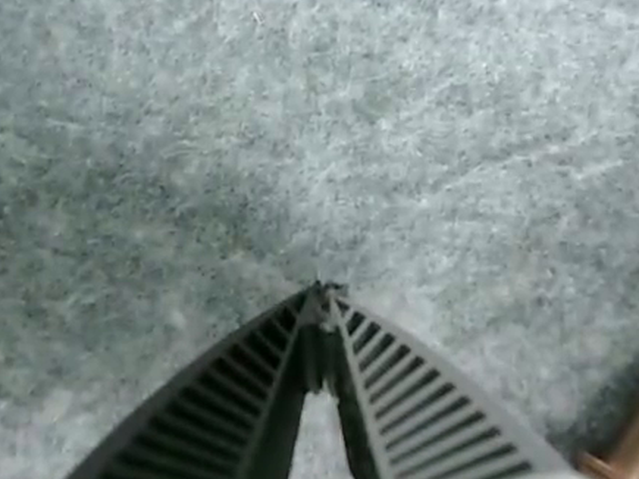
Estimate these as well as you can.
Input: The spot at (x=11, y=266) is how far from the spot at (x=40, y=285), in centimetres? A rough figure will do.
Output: 1
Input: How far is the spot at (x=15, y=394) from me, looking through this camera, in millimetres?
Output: 162
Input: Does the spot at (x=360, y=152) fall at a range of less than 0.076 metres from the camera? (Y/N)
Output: N
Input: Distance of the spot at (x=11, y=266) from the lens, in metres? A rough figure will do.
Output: 0.17
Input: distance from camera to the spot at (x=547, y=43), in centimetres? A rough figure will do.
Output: 17
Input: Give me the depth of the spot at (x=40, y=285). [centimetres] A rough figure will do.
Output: 16
